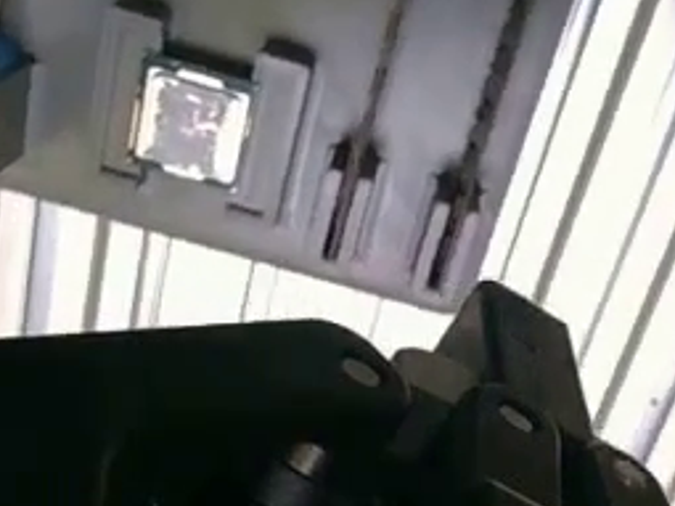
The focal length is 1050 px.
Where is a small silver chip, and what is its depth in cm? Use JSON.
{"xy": [191, 109], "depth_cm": 32.9}
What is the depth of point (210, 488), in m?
0.10
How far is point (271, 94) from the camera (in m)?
0.33
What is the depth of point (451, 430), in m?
0.12
